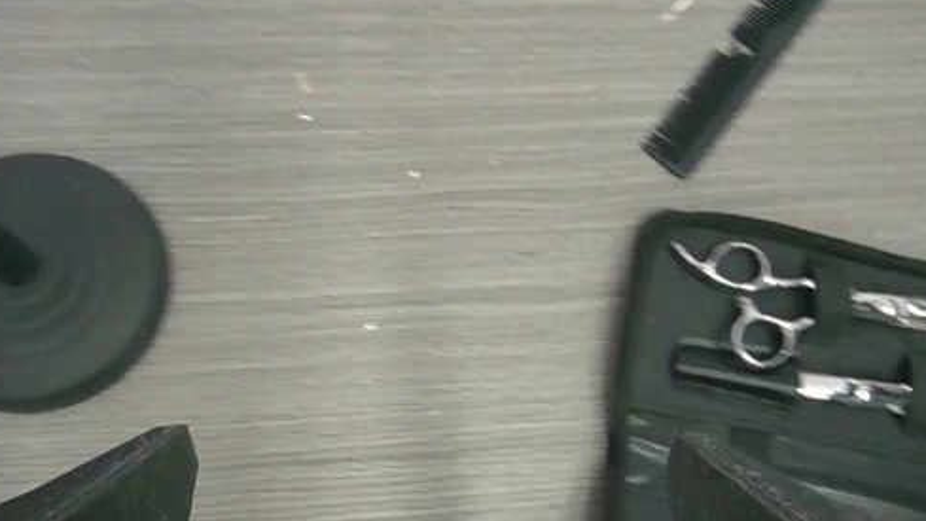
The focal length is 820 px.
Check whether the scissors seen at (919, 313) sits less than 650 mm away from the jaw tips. Yes.
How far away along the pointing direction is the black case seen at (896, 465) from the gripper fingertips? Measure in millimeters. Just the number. 101
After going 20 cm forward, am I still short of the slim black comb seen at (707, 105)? Yes.
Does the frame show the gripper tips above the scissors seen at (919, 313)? No.
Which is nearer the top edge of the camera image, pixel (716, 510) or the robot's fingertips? The robot's fingertips.
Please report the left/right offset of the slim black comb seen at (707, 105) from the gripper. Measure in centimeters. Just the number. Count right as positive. 12.9
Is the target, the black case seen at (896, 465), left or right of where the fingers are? right
